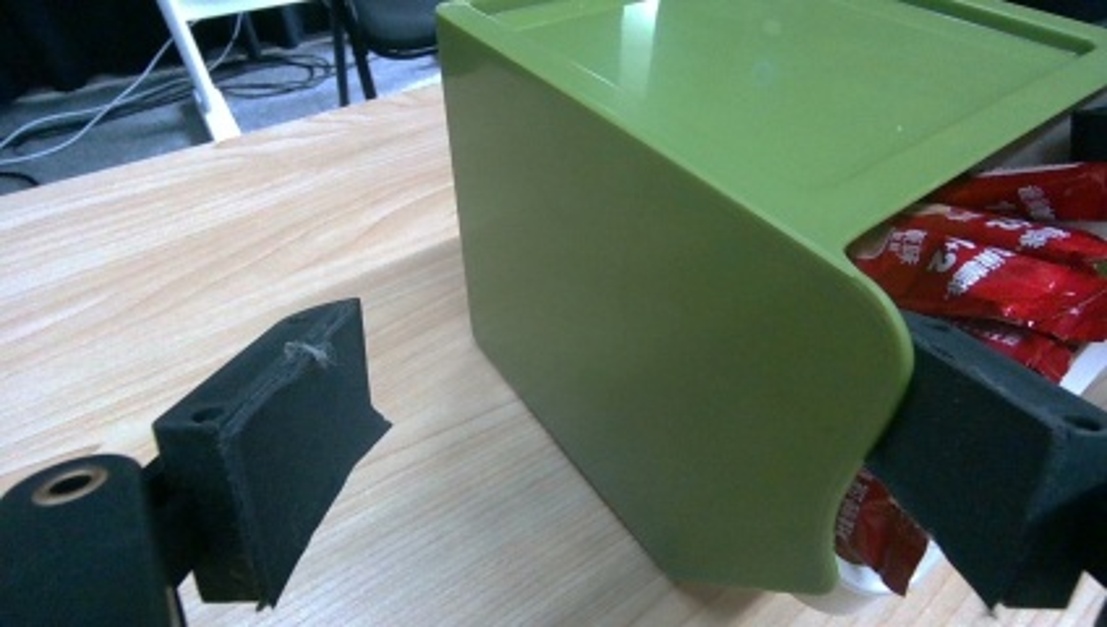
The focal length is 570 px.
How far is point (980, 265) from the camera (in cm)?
13.2
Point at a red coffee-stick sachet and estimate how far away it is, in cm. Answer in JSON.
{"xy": [1050, 192], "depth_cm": 14.4}
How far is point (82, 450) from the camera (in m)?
0.198
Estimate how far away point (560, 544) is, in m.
0.180
